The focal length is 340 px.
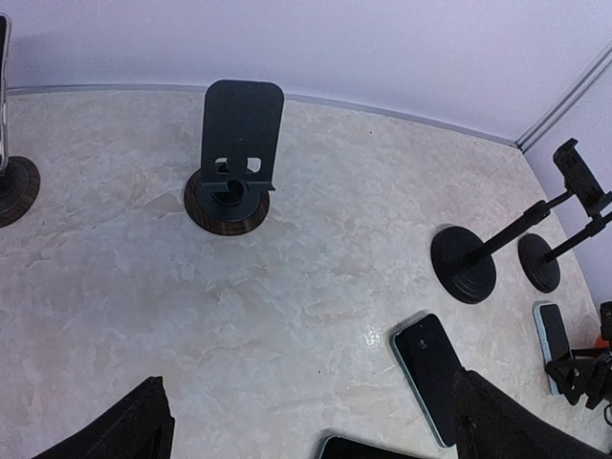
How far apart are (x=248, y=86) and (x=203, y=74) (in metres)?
0.25

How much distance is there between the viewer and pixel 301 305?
1.072 feet

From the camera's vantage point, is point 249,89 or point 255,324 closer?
point 249,89

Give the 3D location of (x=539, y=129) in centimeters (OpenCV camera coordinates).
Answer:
(59.7, -25.8, 69.9)

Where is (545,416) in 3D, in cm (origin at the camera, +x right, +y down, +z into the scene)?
(34.3, 26.8, 34.9)

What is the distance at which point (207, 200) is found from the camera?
33.8cm

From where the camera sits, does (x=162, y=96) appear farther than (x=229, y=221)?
Yes

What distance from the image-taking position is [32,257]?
25.1cm

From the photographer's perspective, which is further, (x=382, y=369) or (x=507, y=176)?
(x=507, y=176)

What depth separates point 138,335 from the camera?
0.26 meters

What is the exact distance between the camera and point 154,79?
43.1cm

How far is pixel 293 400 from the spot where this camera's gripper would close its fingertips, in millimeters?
208

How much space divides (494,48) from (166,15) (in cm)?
53.9

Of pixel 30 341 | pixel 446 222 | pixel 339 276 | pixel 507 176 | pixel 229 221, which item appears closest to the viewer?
pixel 30 341

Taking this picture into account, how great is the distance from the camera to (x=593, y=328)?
485 mm

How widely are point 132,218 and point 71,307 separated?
0.11 meters

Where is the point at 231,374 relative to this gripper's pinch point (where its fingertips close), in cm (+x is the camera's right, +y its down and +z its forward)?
(-6.7, 7.5, 17.7)

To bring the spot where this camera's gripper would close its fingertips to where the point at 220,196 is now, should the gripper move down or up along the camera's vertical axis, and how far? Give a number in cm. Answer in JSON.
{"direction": "up", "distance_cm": 8.6}

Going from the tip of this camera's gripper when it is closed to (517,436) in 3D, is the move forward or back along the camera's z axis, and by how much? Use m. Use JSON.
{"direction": "back", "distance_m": 0.037}

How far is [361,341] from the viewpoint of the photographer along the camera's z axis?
0.33m

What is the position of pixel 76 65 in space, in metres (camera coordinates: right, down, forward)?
(-0.330, -0.235, 0.364)

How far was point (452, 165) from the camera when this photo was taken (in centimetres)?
54.7

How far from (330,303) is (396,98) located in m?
0.42

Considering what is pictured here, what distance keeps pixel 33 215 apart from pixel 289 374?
30.4 cm

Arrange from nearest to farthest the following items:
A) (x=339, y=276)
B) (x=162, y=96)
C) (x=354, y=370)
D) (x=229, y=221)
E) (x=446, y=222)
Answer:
(x=354, y=370)
(x=229, y=221)
(x=339, y=276)
(x=162, y=96)
(x=446, y=222)

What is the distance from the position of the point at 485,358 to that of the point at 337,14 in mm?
498

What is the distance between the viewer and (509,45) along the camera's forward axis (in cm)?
47.8
